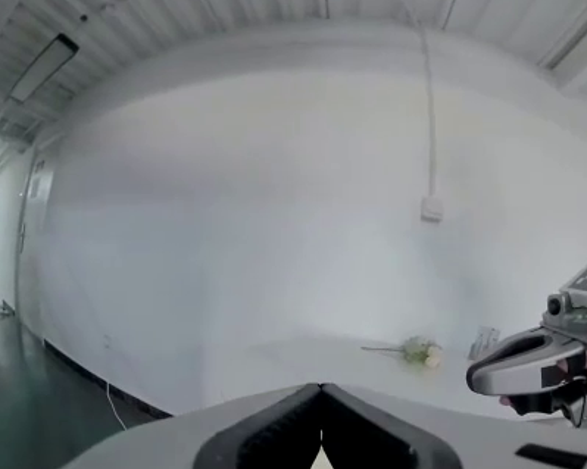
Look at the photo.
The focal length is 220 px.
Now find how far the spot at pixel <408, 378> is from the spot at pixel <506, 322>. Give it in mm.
662
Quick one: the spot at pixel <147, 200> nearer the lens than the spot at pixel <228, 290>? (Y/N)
N
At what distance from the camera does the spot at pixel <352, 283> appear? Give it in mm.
885
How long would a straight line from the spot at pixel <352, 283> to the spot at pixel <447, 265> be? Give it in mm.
425
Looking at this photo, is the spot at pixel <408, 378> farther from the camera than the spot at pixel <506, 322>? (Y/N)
N
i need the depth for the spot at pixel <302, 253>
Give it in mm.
957
